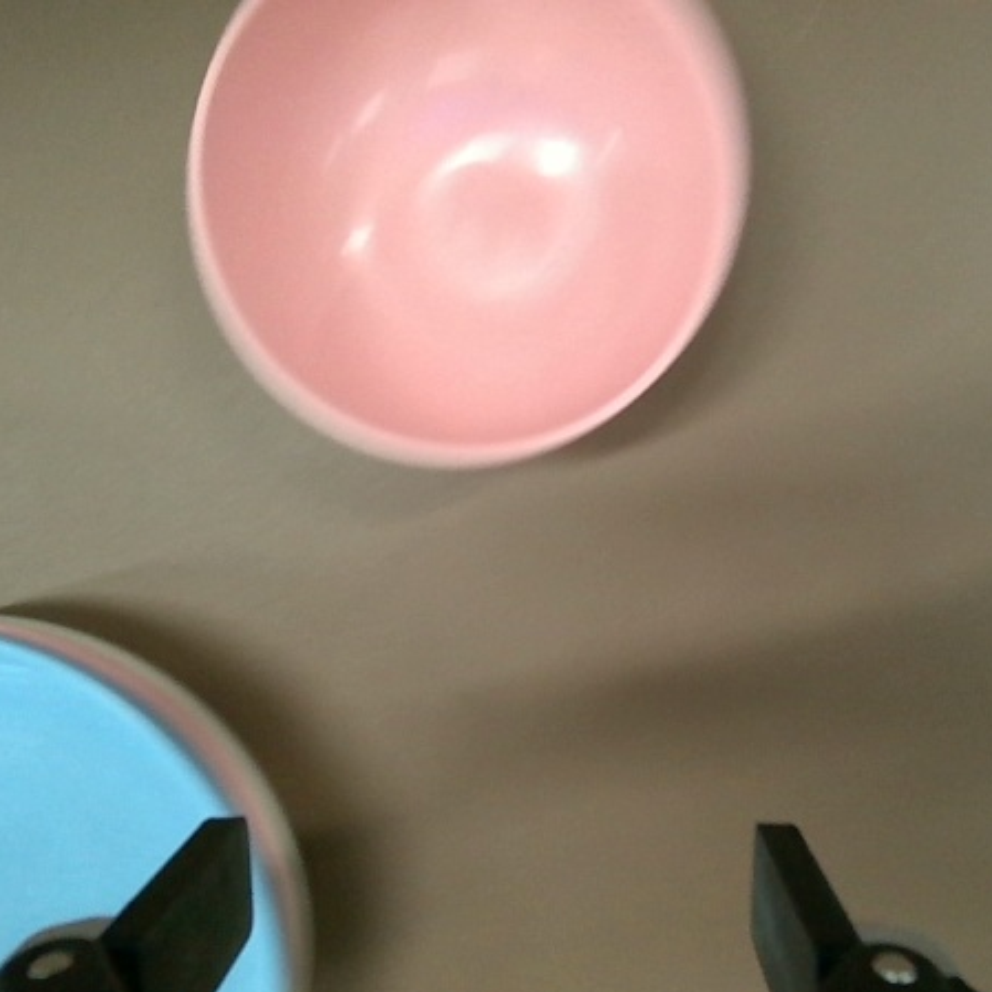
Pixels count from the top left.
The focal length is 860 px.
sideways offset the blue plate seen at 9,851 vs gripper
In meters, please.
0.177 meters left
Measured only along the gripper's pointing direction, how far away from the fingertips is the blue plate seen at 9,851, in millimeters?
119 millimeters
